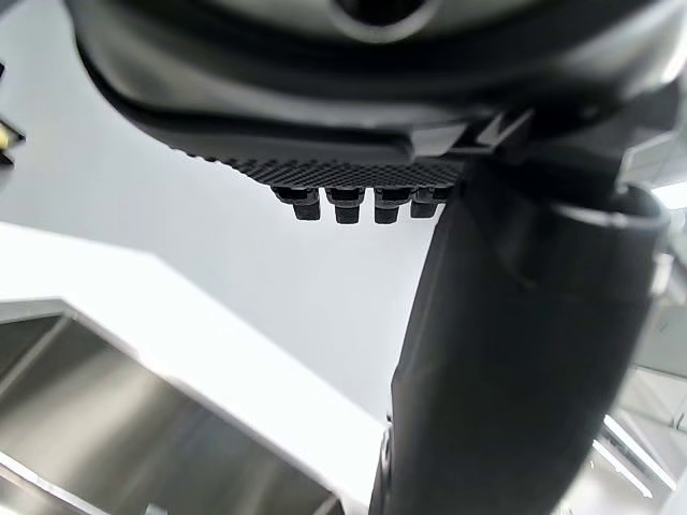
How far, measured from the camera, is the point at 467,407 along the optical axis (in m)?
0.06

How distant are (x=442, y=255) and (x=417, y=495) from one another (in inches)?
1.92

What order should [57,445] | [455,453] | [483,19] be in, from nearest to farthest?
[483,19] → [455,453] → [57,445]

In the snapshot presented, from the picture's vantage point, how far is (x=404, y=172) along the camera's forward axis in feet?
0.21

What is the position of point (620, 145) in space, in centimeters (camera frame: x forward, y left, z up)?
(4.6, -3.8, 1.8)

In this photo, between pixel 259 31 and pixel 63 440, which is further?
pixel 63 440

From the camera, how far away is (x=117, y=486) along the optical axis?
325mm

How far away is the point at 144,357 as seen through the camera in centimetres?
38.3

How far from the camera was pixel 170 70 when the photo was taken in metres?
0.04

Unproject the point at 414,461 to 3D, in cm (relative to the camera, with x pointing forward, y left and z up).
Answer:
(6.3, -1.1, -3.7)

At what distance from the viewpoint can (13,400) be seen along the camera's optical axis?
29.8cm

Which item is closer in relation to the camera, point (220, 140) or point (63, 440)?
point (220, 140)

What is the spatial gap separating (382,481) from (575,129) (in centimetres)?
8.4

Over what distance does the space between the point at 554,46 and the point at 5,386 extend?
45.9cm

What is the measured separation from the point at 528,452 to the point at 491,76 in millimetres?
58

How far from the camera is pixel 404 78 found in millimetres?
41

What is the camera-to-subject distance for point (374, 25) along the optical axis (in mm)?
38

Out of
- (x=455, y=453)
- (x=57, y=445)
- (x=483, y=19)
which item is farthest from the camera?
(x=57, y=445)

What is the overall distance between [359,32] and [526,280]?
4.0cm

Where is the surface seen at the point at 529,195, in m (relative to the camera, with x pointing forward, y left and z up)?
(0.046, -0.024, 0.011)

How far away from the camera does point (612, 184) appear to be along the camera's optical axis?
47mm

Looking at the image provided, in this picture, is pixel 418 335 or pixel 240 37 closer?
pixel 240 37

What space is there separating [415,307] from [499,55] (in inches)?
1.79
